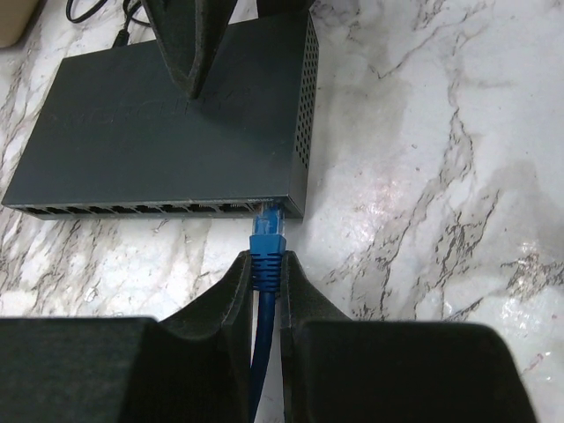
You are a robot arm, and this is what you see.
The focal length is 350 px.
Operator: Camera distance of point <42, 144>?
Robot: about 7.3 inches
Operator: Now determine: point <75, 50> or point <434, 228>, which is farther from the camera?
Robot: point <75, 50>
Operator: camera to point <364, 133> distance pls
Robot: about 6.4 inches
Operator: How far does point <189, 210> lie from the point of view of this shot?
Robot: about 6.2 inches
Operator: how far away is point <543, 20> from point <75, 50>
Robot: about 11.6 inches
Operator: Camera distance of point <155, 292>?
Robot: about 6.7 inches
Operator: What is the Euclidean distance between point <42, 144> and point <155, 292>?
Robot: about 4.0 inches
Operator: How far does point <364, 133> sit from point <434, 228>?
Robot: about 2.2 inches
